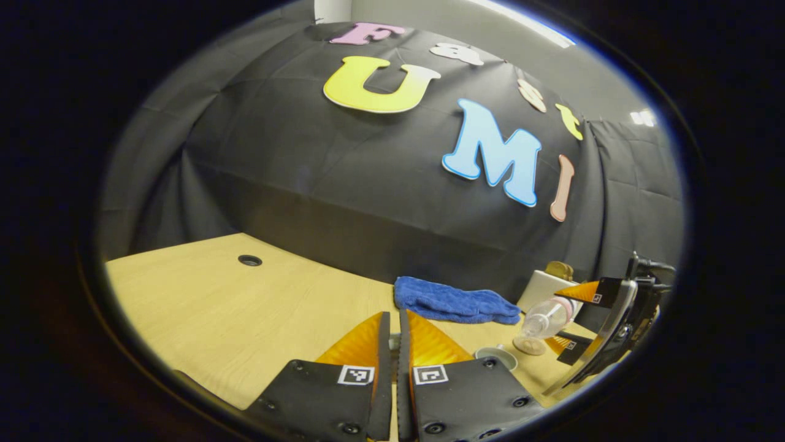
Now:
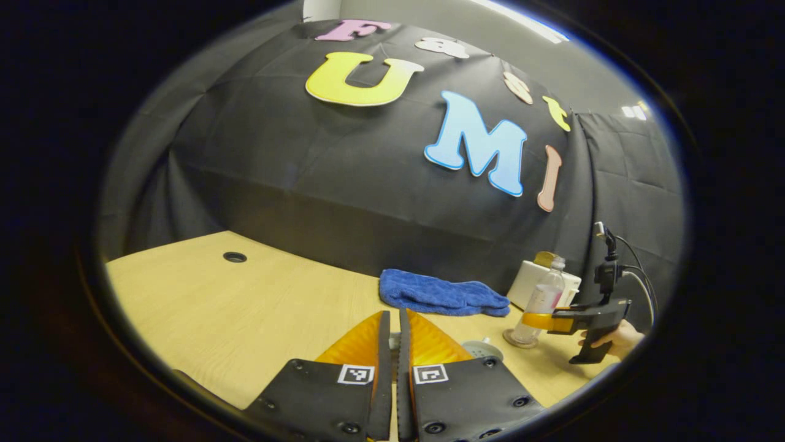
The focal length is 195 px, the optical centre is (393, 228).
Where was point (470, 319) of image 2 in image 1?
[481, 327]
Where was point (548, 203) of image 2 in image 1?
[560, 213]
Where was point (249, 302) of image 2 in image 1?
[265, 307]
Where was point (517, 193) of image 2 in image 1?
[531, 203]
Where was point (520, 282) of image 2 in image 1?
[531, 291]
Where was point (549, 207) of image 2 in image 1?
[561, 217]
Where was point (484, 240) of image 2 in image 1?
[497, 250]
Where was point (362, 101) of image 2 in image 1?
[380, 108]
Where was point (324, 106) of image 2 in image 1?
[342, 111]
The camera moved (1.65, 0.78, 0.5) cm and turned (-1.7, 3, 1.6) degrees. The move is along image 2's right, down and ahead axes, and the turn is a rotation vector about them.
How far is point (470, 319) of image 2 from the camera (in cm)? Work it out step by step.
In image 1: (481, 327)
Lens distortion: too large to triangulate
Depth ~ 37.5 cm
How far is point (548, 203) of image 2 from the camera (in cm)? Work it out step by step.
In image 1: (560, 213)
Lens distortion: too large to triangulate
Depth ~ 58.1 cm
